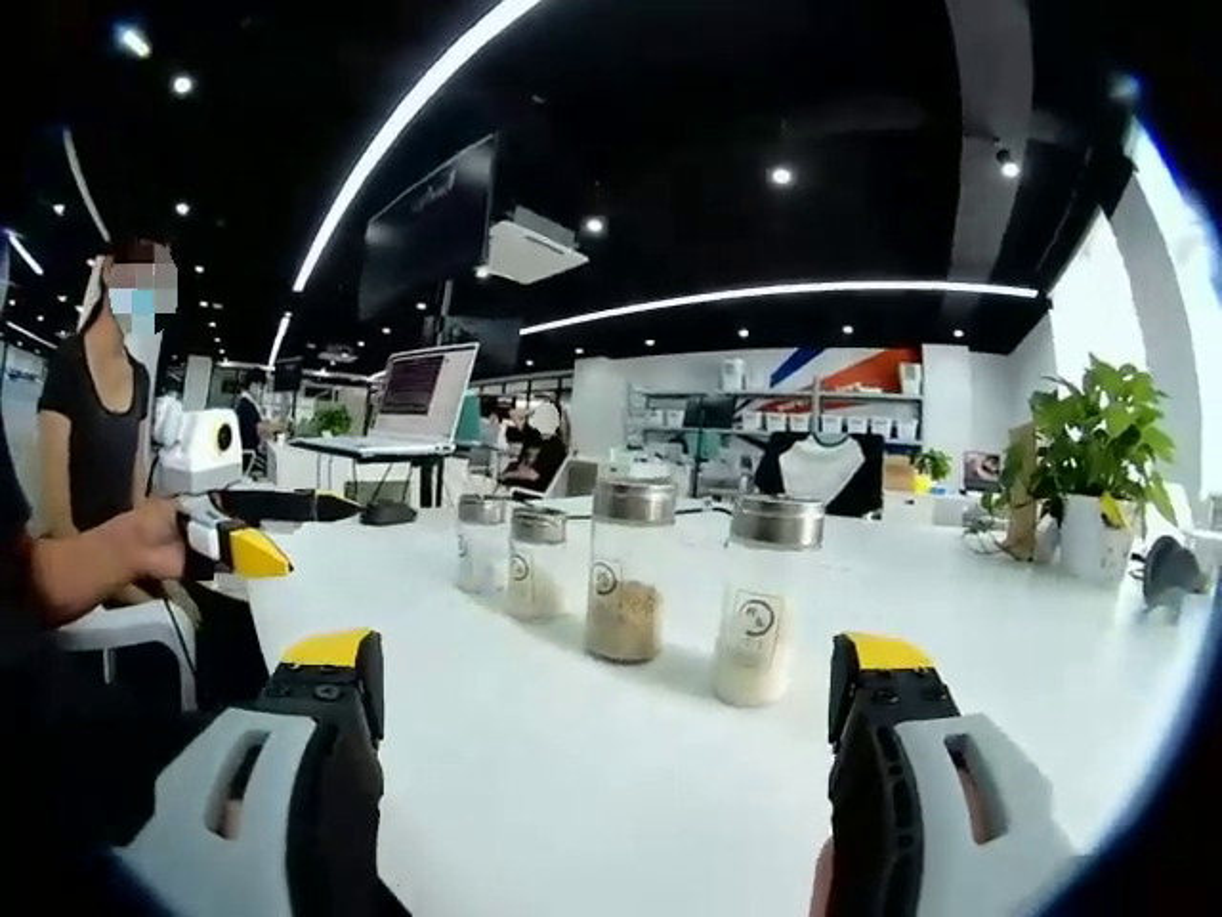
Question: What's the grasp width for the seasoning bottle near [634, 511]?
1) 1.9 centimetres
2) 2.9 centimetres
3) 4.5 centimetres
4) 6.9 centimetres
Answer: 3

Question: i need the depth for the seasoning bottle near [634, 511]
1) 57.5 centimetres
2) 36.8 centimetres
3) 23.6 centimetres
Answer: 3

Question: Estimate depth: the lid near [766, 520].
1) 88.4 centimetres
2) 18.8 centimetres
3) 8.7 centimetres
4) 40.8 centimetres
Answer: 2

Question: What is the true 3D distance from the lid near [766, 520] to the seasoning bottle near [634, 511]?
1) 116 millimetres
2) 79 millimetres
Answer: 2

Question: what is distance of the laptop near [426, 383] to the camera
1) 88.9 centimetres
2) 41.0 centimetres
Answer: 1

